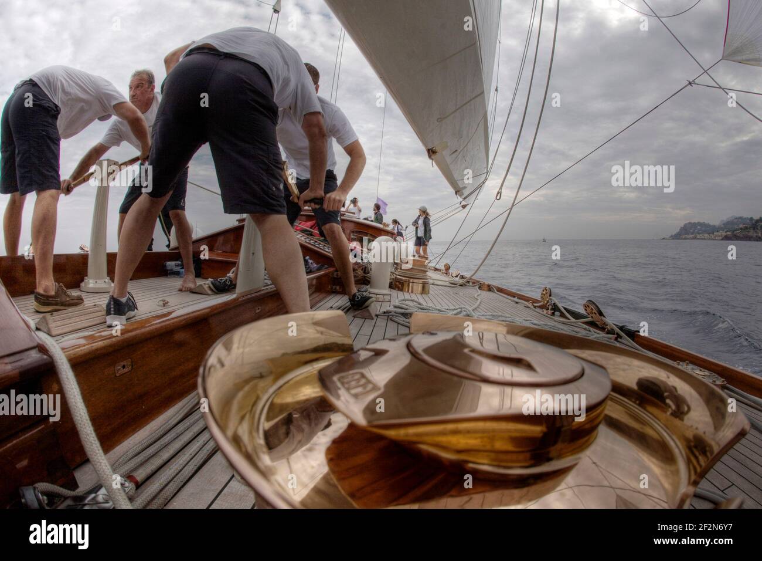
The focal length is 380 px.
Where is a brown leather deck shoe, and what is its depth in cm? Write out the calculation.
Pixel: (56, 300)
Opposite edges: (34, 302), (81, 297)
Size in the image = √((81 - 34)² + (302 - 297)²) = 47 px
Actual size ≈ 23.7 cm
Depth = focal length · actual size / size in the image = 380 · 23.7 / 47 = 191.6 cm
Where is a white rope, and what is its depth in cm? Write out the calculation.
Pixel: (84, 421)
Opposite edges: (43, 331), (121, 507)
Size in the image = √((121 - 43)² + (507 - 331)²) = 193 px
Actual size ≈ 42.5 cm
Depth = focal length · actual size / size in the image = 380 · 42.5 / 193 = 83.7 cm
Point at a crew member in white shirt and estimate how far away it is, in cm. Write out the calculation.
Pixel: (238, 144)
Opposite edges: (122, 323), (261, 32)
Size in the image = √((261 - 122)² + (323 - 32)²) = 322 px
Actual size ≈ 133.1 cm
Depth = focal length · actual size / size in the image = 380 · 133.1 / 322 = 157.1 cm
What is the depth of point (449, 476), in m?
0.611
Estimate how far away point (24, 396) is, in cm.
93.5
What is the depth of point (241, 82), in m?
1.503
